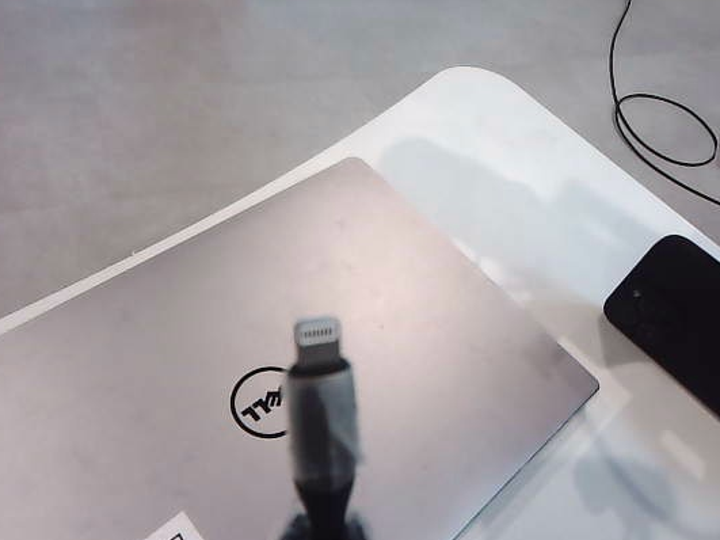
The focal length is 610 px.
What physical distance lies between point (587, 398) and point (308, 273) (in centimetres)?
18.2

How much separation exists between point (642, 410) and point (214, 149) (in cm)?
118.1

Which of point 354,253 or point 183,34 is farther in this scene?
point 183,34

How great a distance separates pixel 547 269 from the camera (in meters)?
0.433

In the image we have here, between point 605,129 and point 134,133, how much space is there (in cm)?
118.5

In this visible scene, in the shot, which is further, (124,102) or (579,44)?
(579,44)

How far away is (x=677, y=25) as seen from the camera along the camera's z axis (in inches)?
79.59

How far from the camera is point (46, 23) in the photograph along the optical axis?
1.541 meters

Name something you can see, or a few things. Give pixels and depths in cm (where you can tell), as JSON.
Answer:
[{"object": "charging cable", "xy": [319, 411]}, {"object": "laptop", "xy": [115, 411], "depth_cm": 31.0}]

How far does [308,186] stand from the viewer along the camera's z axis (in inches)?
16.37

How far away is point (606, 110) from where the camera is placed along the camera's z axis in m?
1.703

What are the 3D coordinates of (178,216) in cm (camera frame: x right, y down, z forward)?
(-36.6, -10.8, 126.7)

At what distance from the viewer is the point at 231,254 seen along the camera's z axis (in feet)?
1.229

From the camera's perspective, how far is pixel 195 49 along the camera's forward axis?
62.01 inches

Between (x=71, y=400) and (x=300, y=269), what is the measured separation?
5.57 inches

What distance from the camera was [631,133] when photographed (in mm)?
1657

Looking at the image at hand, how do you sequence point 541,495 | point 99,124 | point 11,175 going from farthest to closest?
point 99,124, point 11,175, point 541,495

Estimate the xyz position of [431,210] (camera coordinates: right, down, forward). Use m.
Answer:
(0.053, -0.043, 0.449)
